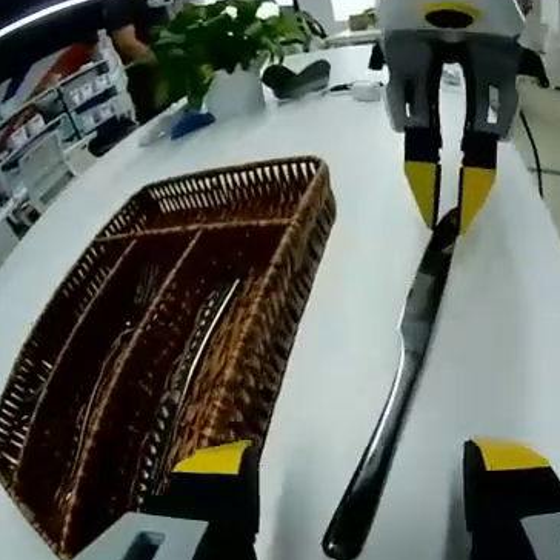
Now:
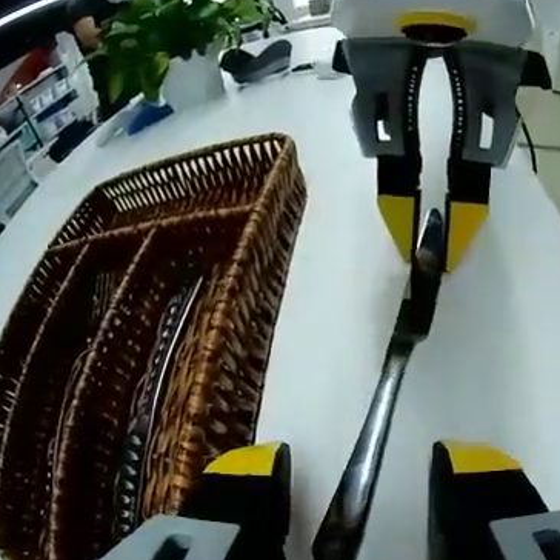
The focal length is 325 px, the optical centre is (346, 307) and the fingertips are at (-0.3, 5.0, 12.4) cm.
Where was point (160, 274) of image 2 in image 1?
[202, 271]
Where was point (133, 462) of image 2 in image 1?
[160, 430]
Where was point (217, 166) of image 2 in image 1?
[257, 181]
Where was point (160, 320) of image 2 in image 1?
[199, 311]
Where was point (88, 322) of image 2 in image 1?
[131, 306]
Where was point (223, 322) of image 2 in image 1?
[258, 312]
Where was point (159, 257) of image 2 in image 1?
[201, 256]
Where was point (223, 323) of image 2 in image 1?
[258, 313]
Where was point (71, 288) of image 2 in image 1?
[117, 276]
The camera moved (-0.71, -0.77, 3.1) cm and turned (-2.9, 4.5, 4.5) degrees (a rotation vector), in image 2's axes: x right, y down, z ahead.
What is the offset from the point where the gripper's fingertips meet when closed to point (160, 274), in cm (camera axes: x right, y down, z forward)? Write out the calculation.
Match in image 1: (202, 271)
Lens distortion: too large to triangulate
Estimated depth ~ 19.4 cm
Right of the camera ~ -12.7 cm
Down from the camera ~ -2.2 cm
From the fingertips = (right, down, depth) - fingertips = (-12.7, -2.2, 19.4) - (-0.3, 5.0, 12.4) = (-12.4, -7.2, 7.0) cm
Is that point where the fingertips would close? no
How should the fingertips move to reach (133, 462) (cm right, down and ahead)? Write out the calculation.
Match in image 1: (160, 430)
Lens distortion: too large to triangulate
Estimated depth ~ 13.7 cm
Right of the camera ~ -12.0 cm
Down from the camera ~ 8.7 cm
From the fingertips = (right, down, depth) - fingertips = (-12.0, 8.7, 13.7) - (-0.3, 5.0, 12.4) = (-11.7, 3.7, 1.3) cm
Is that point where the fingertips would close? no
